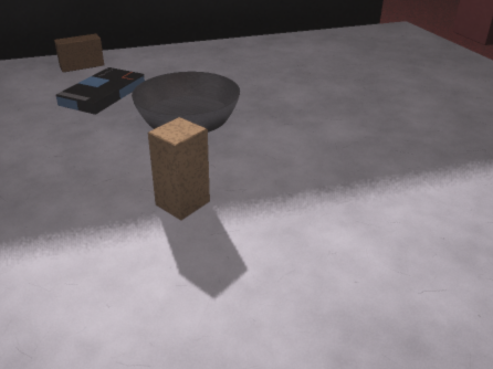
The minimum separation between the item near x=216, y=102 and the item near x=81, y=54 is 14.7 cm.
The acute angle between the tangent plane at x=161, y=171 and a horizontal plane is 90°.
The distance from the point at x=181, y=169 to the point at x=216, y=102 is 21.1 cm.
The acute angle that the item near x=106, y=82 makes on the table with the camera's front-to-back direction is 24°.
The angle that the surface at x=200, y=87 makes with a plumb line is 26°.
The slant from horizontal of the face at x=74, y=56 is 90°.
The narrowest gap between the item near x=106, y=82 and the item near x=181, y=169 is 18.0 cm.
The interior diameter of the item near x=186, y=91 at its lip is 11.3 cm.
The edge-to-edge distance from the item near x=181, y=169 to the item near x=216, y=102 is 8.0 cm.
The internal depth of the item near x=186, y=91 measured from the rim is 2.6 cm.
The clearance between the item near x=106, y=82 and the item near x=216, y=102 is 3.9 cm.
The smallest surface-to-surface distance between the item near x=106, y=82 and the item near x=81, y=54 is 4.7 cm.
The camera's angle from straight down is 55°.
